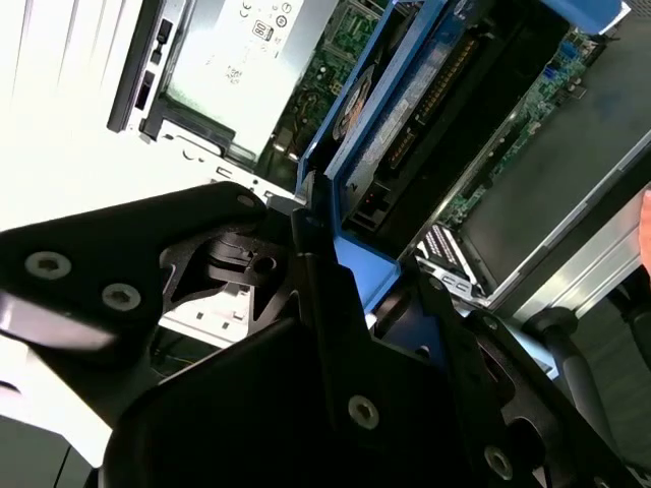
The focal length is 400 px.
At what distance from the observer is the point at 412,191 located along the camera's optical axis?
13.4 centimetres

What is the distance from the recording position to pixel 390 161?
0.435 feet

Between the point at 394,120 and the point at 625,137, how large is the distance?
0.268 meters

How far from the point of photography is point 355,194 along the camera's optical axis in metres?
0.142

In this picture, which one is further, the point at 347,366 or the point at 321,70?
the point at 321,70

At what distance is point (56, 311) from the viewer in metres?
0.062

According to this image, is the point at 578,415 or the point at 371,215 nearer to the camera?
the point at 578,415

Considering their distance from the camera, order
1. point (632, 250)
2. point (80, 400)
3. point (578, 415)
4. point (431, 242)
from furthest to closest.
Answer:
point (632, 250) > point (431, 242) > point (578, 415) > point (80, 400)

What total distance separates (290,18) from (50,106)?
329mm

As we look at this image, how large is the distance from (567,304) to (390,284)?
0.558m

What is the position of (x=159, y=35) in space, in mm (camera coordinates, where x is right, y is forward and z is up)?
(-101, 245, 127)

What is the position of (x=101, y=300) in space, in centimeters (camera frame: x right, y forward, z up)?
(-3.7, 6.6, -1.0)

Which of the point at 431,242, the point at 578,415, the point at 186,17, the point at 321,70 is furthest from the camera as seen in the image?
the point at 431,242

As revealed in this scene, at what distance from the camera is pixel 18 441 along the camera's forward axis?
1.032 meters

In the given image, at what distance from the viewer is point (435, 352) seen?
96 mm

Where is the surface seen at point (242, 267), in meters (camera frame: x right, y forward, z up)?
(-0.022, 0.109, -0.007)

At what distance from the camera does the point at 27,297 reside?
62 millimetres

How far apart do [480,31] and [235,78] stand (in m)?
0.192

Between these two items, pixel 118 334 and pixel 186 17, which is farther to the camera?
pixel 186 17

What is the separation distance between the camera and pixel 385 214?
0.453 feet

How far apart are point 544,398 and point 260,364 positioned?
0.074m

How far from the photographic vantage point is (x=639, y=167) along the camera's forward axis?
29.0cm

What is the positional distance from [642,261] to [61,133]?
0.722m
